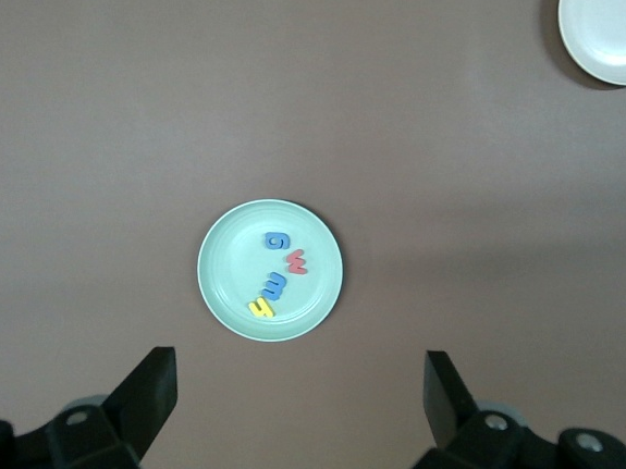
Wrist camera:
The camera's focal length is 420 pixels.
Q1. Do you know how wide the plate at (270, 268) is? A rough figure will do.
A1. About 20 cm.

Q2. What distance is the plate at (270, 268) from the camera at? A rough figure will do.
A2. About 60 cm.

